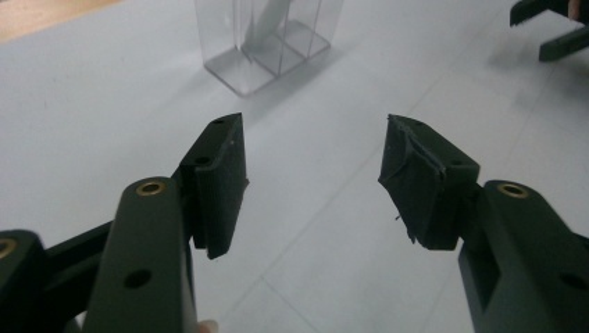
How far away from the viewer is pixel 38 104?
0.751ft

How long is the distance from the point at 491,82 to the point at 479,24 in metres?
0.123

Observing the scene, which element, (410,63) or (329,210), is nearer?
(329,210)

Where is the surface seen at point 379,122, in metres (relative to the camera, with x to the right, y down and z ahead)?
(0.075, -0.039, 0.267)

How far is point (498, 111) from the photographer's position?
0.985 feet

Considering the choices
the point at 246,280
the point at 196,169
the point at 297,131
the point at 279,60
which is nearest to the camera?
the point at 196,169

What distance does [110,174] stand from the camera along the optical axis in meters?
0.206

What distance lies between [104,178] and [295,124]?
14.5cm

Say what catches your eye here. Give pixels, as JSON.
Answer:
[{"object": "clear box", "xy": [268, 42]}]

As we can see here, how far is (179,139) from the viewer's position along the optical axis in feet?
0.753

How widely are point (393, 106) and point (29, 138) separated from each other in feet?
0.956

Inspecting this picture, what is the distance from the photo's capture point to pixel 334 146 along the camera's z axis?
246mm

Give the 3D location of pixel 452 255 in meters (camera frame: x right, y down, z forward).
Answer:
(0.108, 0.062, 0.207)

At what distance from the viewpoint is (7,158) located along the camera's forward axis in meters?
0.201

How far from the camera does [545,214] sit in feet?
0.222

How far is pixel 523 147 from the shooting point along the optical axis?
27.7 centimetres

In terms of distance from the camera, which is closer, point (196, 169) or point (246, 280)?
point (196, 169)

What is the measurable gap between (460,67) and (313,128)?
0.202 meters
